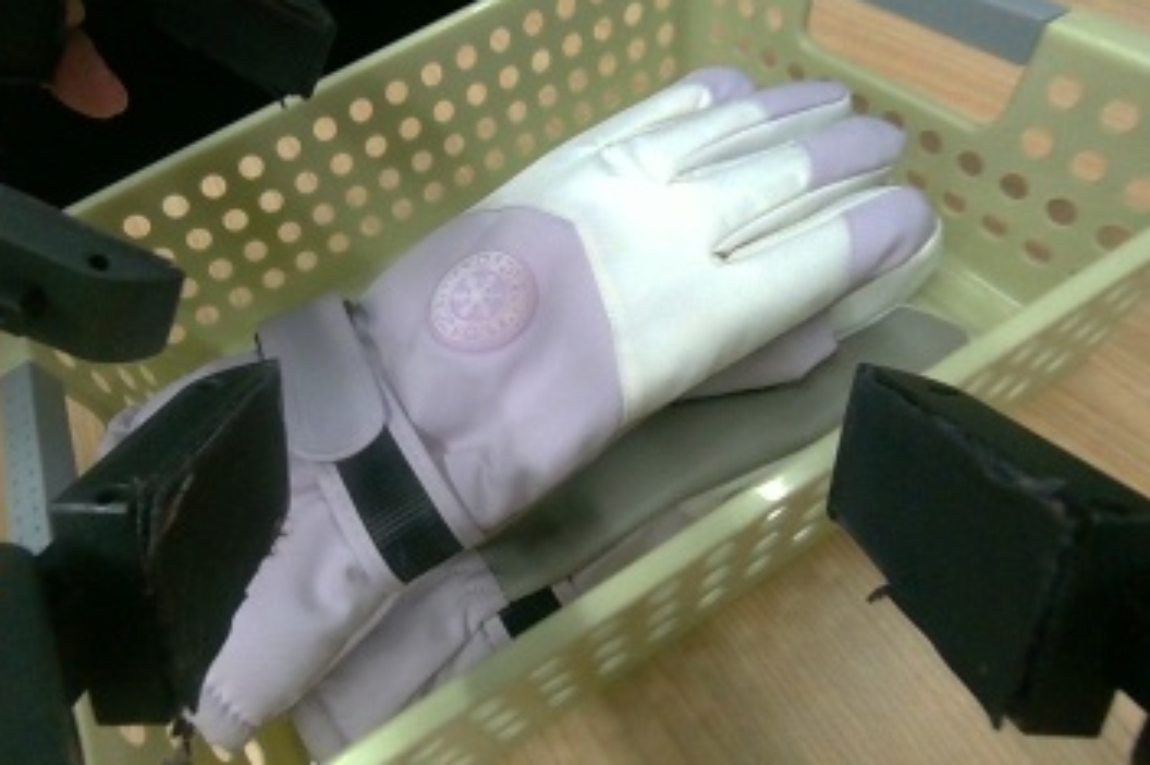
the round embossed badge at x=481, y=305 width (cm): 2.8
the basket at x=295, y=201 camera depth (cm): 27.0
camera depth of the round embossed badge at x=481, y=305 (cm): 18.6
